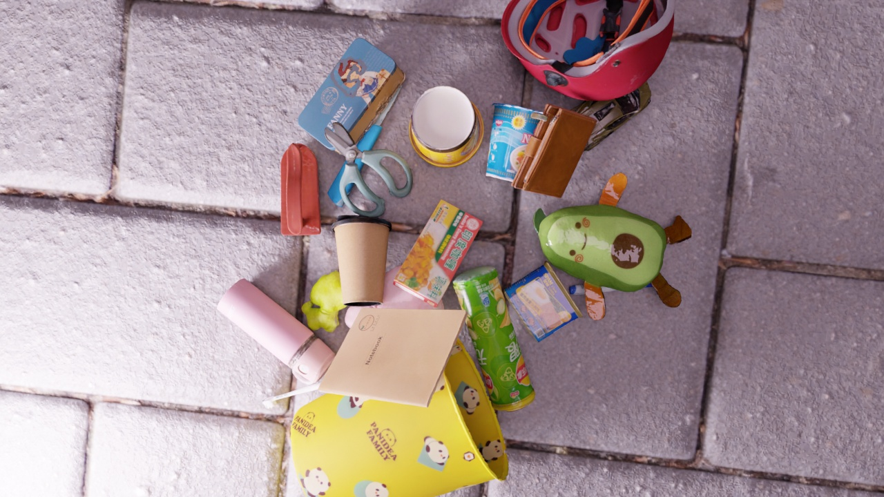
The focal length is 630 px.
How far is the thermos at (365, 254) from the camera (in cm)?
97.5
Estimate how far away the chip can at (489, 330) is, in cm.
97.3
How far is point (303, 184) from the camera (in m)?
0.969
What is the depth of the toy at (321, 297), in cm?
101.8
